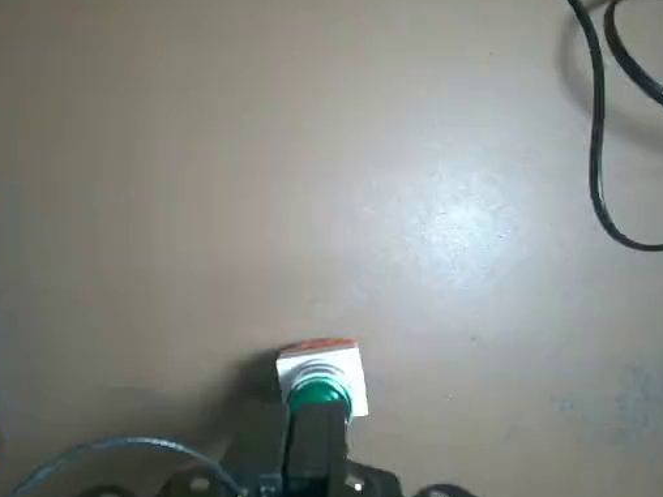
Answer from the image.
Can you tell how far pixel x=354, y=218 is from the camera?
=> 0.263 m.
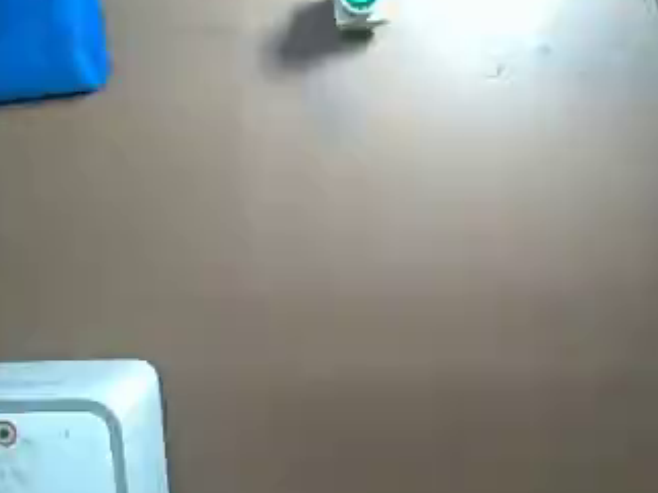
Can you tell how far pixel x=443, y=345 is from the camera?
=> 0.588 m.
